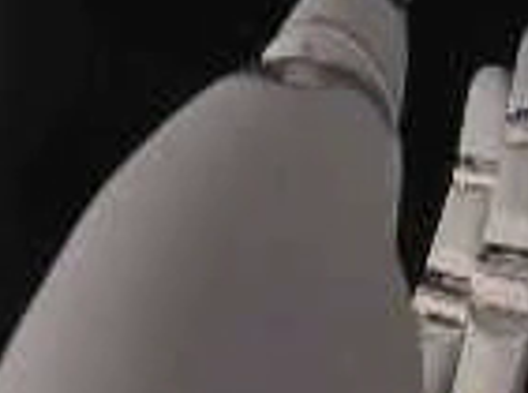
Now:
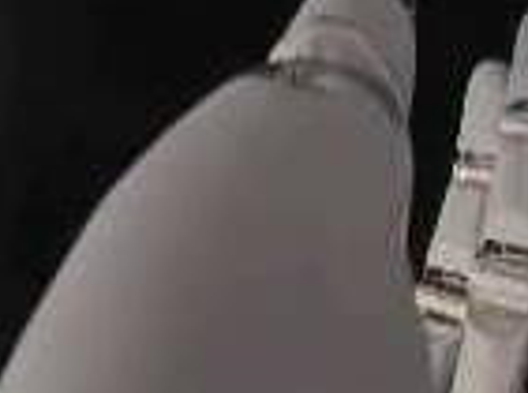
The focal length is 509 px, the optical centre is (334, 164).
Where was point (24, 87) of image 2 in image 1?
[13, 33]
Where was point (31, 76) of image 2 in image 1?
[21, 22]
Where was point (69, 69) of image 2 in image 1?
[59, 15]
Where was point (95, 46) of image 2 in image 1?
out of view
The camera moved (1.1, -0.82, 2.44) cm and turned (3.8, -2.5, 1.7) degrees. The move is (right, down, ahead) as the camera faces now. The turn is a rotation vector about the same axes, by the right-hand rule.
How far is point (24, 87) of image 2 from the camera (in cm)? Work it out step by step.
Match in image 1: (13, 33)
Lens distortion: too large to triangulate
Depth ≈ 84.0 cm
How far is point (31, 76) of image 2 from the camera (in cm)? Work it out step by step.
Match in image 1: (21, 22)
Lens distortion: too large to triangulate
Depth ≈ 84.1 cm
